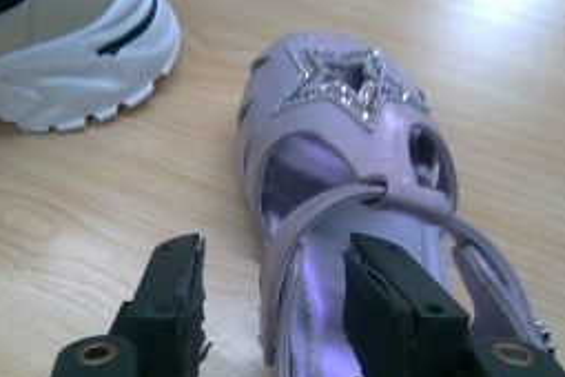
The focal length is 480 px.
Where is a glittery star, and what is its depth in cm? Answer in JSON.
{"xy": [346, 78], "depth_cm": 15.1}
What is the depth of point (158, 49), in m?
0.20
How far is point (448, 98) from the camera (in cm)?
21.2
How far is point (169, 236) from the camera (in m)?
0.18
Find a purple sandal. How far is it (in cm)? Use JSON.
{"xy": [346, 165], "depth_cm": 13.3}
